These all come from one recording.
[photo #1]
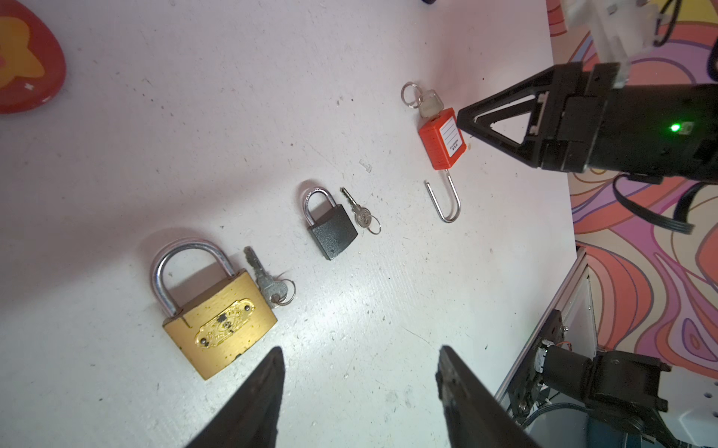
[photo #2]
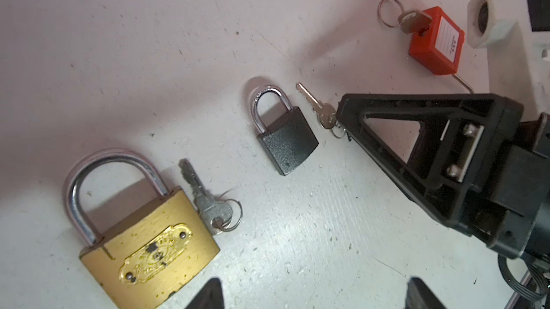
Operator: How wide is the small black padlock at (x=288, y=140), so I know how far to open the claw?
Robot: 1.3 inches
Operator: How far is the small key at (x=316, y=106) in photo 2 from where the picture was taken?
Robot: 8.2 inches
